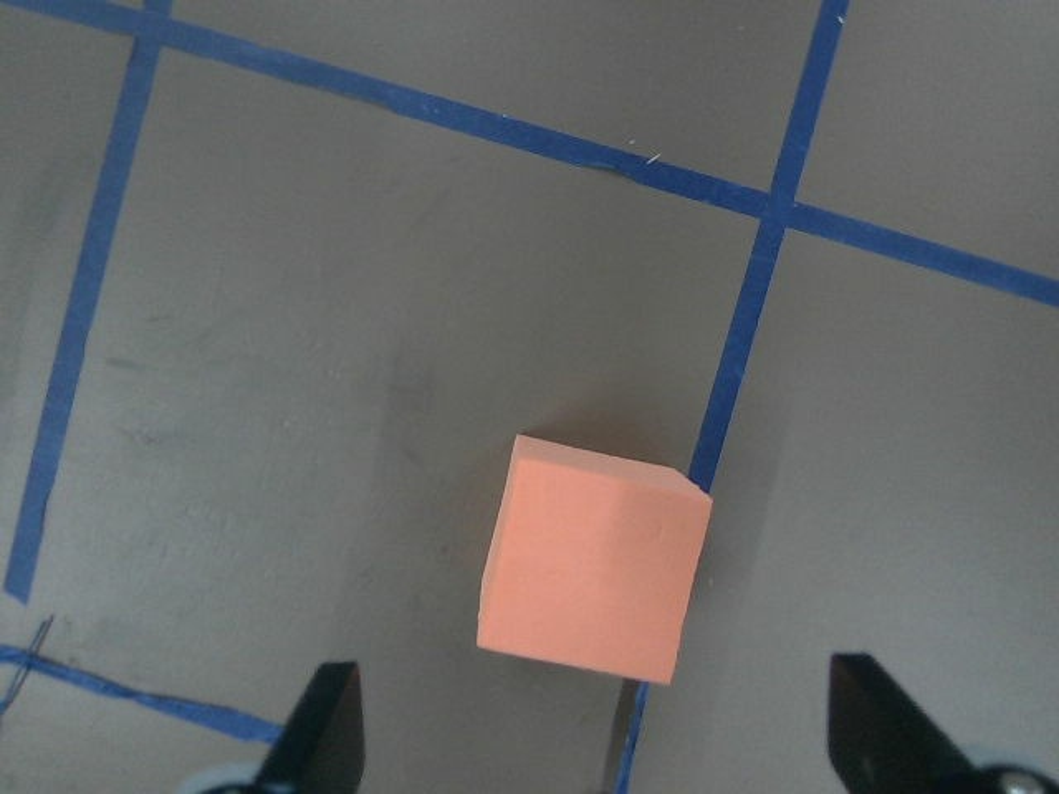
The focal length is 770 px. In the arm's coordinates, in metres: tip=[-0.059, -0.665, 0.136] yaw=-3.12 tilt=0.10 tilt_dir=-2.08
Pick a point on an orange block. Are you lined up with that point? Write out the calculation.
Orange block: at (601, 533)
Where the gripper would land: (562, 587)
Gap right in the image ≈ 0.012 m
Gap up in the image ≈ 0.017 m
Image right, in the arm's axes = (cos(yaw), sin(yaw)) = (cos(-3.12), sin(-3.12)) = (-1.000, -0.022)
Image up, in the arm's axes = (-sin(yaw), cos(yaw)) = (0.022, -1.000)
Move = gap right × image right + gap up × image up = 0.012 × (-1.000, -0.022) + 0.017 × (0.022, -1.000) = (-0.012, -0.017) m
New position = tip + move = (-0.059, -0.665) + (-0.012, -0.017) = (-0.071, -0.682) m
Distance to move = √((-0.012)² + (-0.017)²) = 0.021 m
Lined up (within 0.02 m)? 0.021 ≥ 0.02, so no
